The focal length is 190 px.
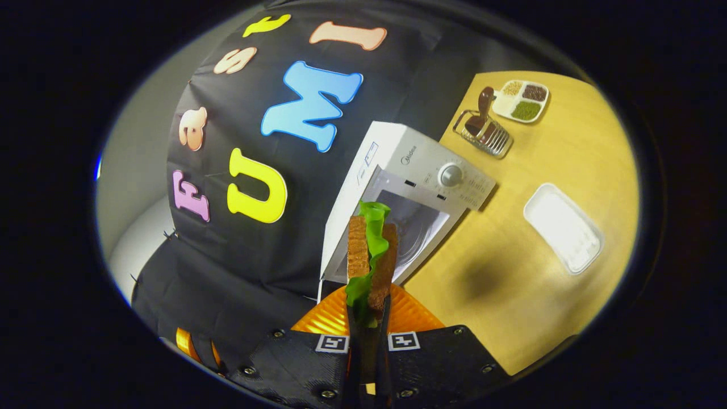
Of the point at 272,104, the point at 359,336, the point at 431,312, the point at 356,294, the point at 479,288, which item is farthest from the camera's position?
the point at 272,104

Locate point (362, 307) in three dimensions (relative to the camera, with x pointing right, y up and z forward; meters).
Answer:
(-0.002, -0.074, 0.102)

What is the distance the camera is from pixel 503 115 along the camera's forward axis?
0.897 ft

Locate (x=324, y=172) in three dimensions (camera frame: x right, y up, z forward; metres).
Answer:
(-0.150, 0.144, 0.633)

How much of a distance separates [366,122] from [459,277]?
0.578 metres

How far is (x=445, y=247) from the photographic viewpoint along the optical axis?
1.348 ft

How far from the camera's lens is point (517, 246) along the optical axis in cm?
22.4

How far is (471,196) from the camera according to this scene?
0.994ft

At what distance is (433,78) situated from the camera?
0.431 m

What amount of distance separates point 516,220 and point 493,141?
0.184 m

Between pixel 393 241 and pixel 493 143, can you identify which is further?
pixel 493 143

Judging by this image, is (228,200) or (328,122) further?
(228,200)

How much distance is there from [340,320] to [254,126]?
715 mm

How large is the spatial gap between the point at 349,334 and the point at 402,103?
0.651 metres

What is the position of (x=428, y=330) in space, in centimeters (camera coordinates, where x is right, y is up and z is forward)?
(3.0, -6.6, 6.3)

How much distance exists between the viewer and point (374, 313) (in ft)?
0.328

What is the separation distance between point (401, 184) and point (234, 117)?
69.1 centimetres

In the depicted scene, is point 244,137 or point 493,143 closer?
point 493,143

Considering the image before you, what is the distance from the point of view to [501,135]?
26.5 centimetres

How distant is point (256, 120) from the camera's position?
50.0 centimetres

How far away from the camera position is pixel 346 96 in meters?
0.495

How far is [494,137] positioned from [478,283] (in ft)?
1.093

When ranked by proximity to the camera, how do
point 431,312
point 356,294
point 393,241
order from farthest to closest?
point 431,312 → point 393,241 → point 356,294
